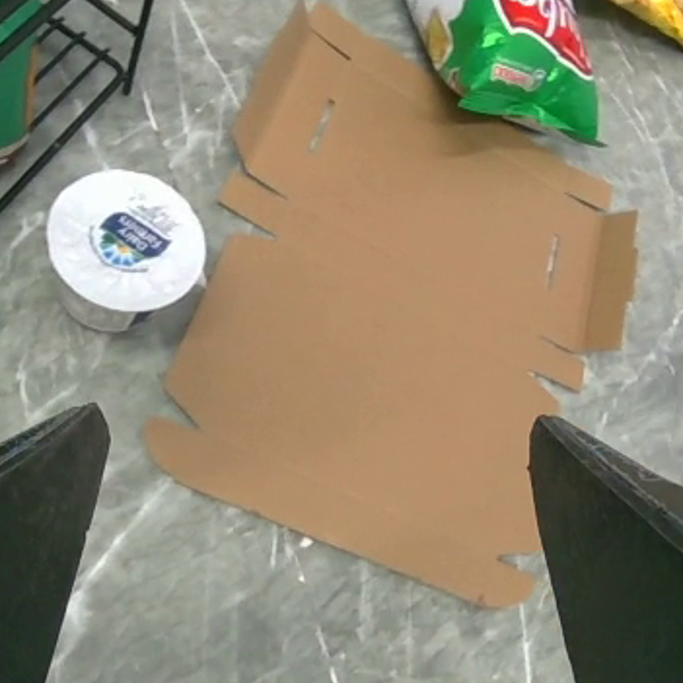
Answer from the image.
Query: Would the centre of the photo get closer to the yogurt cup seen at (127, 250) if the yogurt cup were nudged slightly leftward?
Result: no
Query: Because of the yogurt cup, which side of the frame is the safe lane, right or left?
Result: right
